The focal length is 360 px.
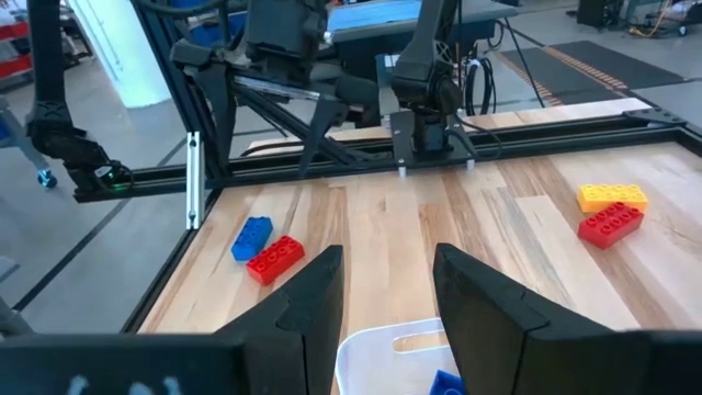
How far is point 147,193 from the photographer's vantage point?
62.6 centimetres

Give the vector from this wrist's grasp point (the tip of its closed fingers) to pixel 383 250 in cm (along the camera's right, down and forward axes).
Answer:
(2.3, 4.4, 32.2)

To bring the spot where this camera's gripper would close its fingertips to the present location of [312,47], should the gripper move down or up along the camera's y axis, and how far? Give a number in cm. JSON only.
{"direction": "up", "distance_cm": 14.2}

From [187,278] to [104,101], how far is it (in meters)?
4.847

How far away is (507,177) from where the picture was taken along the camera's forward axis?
20.47 inches

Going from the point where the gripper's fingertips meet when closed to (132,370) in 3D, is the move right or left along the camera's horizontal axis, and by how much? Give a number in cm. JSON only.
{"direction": "left", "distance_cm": 3.3}

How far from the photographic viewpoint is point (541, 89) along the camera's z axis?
2871mm

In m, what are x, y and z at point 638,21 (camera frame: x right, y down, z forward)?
(3.030, -1.903, 3.761)

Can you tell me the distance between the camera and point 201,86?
0.309m

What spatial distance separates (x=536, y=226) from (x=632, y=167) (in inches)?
7.89

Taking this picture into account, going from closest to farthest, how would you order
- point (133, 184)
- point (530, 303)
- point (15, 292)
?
point (530, 303) → point (133, 184) → point (15, 292)

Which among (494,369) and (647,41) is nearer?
(494,369)

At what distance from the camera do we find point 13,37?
428.5 cm

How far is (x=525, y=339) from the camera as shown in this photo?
0.188 feet

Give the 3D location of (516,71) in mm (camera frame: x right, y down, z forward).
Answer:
(1516, -1204, 3340)

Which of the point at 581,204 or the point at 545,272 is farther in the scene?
the point at 581,204

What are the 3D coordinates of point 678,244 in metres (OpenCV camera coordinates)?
(0.343, 0.048, 0.374)

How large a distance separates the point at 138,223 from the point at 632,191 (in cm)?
229.2

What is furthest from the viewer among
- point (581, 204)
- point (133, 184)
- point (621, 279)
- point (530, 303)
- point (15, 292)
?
point (15, 292)

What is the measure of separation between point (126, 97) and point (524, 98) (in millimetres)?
3862

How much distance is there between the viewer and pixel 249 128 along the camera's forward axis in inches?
115.53

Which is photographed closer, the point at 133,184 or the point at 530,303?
the point at 530,303

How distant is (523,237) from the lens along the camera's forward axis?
41.5 centimetres

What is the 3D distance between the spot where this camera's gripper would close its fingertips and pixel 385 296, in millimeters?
278

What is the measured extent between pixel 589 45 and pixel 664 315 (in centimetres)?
428.3

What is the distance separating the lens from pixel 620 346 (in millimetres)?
40

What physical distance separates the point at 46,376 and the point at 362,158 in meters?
0.552
